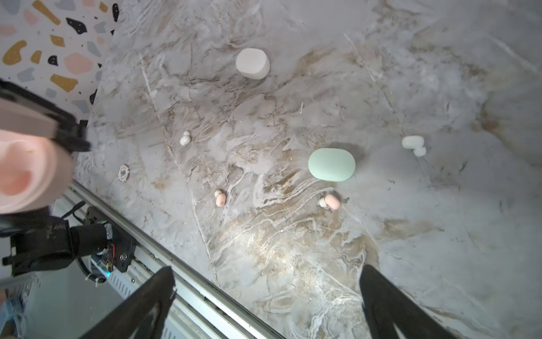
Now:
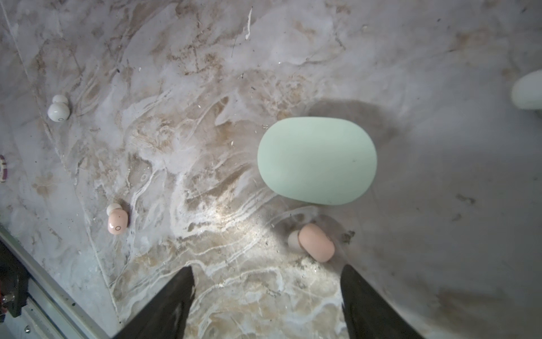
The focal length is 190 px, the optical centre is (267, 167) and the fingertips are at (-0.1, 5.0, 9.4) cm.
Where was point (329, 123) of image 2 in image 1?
[337, 150]
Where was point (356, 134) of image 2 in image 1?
[348, 155]
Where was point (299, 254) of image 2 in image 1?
[324, 210]
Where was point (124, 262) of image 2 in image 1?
[219, 225]
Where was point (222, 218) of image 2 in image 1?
[284, 195]
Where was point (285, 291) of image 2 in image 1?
[316, 229]
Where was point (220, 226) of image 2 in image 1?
[283, 200]
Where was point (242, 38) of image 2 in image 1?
[298, 113]
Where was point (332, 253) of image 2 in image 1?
[339, 207]
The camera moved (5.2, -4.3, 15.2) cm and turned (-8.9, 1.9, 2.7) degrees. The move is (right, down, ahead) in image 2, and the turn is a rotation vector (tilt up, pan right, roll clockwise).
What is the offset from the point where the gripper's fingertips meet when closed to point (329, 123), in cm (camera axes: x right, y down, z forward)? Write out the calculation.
In image 1: (337, 150)
Lens distortion: small
Corrected for the turn = (337, 150) rotated by (8.9, -1.9, -2.7) degrees = (330, 117)
Shift in y = 117 - 123 = -6 px, too small to triangulate
Depth ≈ 9.2 cm
Right of the camera = (x - centre x) × depth / focal length = (329 - 267) × 9.2 / 190 = 3.0 cm
Down from the camera = (y - centre y) × depth / focal length = (123 - 167) × 9.2 / 190 = -2.1 cm
Offset = (right, down, depth) - fingertips = (3.0, -2.1, 9.2) - (-0.1, 5.0, 9.4) = (3.1, -7.1, -0.2) cm
If I closed now, would that point be between the fingertips? no
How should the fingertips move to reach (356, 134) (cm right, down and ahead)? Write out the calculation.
In image 1: (348, 155)
Lens distortion: small, but non-square pixels can throw off triangulation
Depth ≈ 8.8 cm
Right of the camera = (x - centre x) × depth / focal length = (356 - 267) × 8.8 / 190 = 4.1 cm
Down from the camera = (y - centre y) × depth / focal length = (134 - 167) × 8.8 / 190 = -1.5 cm
Offset = (right, down, depth) - fingertips = (4.1, -1.5, 8.8) - (-0.1, 5.0, 9.4) = (4.2, -6.5, -0.6) cm
If I closed now, would that point be between the fingertips? no
